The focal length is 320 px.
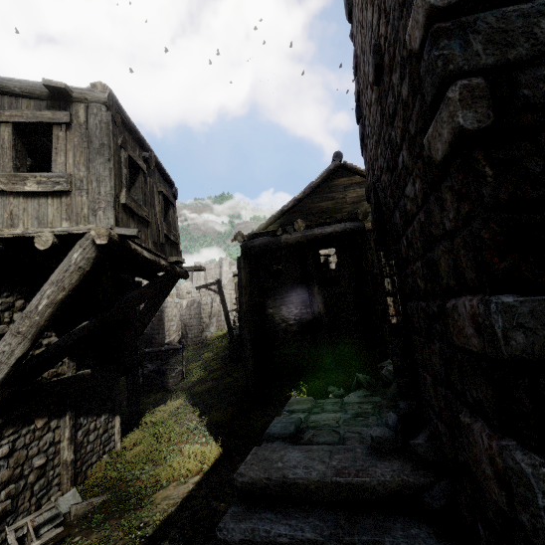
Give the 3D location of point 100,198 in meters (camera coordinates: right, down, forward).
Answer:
(-2.96, -1.29, 5.46)

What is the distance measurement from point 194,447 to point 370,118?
8.00 metres

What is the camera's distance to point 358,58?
20.2 ft

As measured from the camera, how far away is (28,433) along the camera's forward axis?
620cm

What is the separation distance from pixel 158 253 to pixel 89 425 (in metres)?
4.62

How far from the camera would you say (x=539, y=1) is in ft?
5.66

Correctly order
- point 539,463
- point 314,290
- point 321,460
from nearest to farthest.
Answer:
point 539,463 < point 321,460 < point 314,290

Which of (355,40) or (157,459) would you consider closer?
(355,40)

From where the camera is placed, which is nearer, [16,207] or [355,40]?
[16,207]

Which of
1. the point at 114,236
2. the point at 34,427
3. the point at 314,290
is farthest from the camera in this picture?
the point at 314,290

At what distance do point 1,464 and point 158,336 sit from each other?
1959 centimetres

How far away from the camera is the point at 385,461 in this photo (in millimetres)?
3869

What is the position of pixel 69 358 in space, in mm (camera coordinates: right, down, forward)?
(-4711, 1974, 7553)

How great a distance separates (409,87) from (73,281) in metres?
5.50

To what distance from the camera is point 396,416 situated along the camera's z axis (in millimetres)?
4713

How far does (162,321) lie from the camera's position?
25.2 meters

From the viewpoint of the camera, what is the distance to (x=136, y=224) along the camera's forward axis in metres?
6.81

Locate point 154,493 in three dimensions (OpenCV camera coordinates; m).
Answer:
(-2.31, 4.32, 6.54)

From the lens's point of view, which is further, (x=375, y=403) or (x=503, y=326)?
(x=375, y=403)

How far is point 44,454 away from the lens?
259 inches

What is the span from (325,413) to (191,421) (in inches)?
240

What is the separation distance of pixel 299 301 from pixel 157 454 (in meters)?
7.10

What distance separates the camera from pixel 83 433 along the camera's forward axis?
25.9ft
